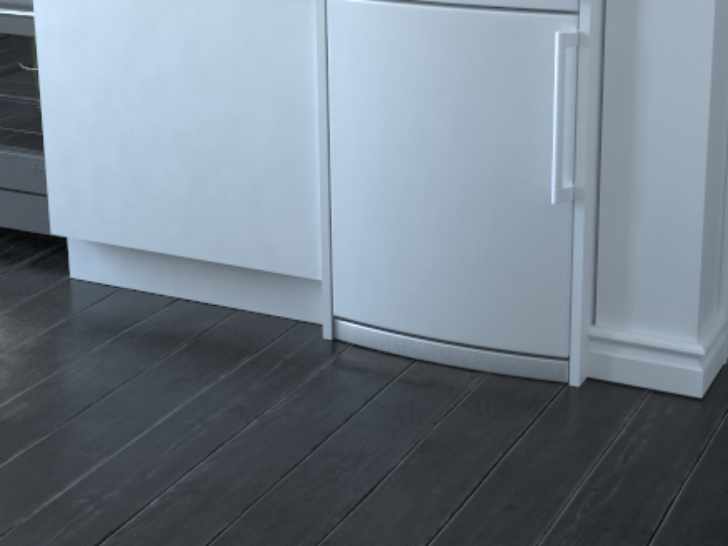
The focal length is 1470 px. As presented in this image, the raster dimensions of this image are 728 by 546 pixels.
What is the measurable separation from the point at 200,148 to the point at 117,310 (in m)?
0.48

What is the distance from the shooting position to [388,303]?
331cm

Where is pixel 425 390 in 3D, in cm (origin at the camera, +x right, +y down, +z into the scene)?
(13, 25, 318)

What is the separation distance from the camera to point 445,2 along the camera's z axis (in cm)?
300

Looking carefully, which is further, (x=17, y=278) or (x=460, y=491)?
(x=17, y=278)

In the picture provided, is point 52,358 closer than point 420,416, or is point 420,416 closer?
point 420,416

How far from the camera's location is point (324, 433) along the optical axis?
9.85ft

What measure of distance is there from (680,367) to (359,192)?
79 cm

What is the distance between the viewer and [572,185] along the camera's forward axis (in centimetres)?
303

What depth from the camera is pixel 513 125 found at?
3030 millimetres

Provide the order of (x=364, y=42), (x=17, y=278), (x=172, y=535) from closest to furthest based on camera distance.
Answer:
(x=172, y=535)
(x=364, y=42)
(x=17, y=278)

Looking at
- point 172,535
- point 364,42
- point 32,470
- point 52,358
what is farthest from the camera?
point 52,358

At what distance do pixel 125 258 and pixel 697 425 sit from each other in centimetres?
151

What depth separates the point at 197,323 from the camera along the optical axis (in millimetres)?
3542

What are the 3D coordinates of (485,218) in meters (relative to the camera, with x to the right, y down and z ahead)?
(0.26, -0.12, 3.13)

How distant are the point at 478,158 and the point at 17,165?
4.79 feet

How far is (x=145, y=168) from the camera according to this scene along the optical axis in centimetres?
353

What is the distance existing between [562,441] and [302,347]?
2.38 feet

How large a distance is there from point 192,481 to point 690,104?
1231 millimetres

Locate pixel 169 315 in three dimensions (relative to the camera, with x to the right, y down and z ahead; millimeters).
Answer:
(-472, 100, 3595)

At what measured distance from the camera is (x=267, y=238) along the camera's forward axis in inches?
135

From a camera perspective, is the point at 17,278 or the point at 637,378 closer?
the point at 637,378

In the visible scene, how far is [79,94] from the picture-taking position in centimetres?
355
